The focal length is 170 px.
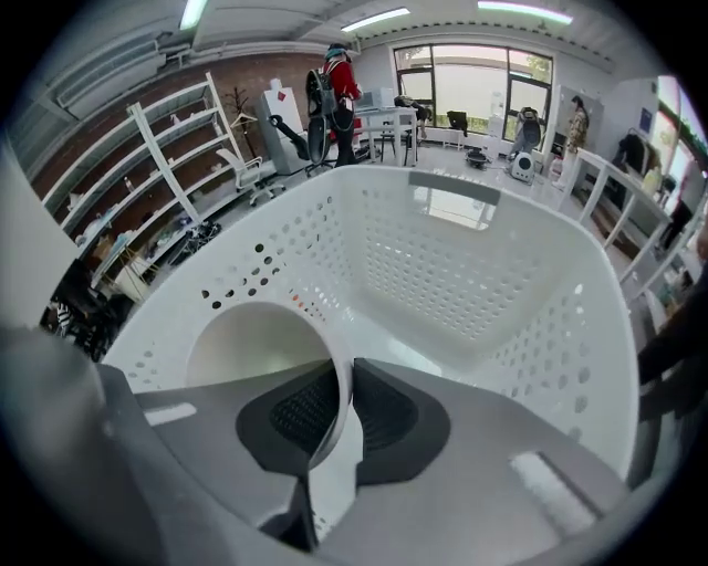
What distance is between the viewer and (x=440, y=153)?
253.7 centimetres

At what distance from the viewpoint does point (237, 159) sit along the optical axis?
5.758 ft

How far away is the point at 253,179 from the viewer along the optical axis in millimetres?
1714

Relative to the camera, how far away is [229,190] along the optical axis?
2.319 meters

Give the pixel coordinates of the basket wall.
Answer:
(476, 259)

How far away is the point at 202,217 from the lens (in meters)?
1.911

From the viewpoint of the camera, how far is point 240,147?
6.820 feet

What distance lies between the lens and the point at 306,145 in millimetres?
2027

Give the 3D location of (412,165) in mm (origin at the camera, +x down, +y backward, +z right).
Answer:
(-1634, -2076, 888)

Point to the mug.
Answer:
(252, 345)

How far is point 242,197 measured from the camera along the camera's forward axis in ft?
7.852
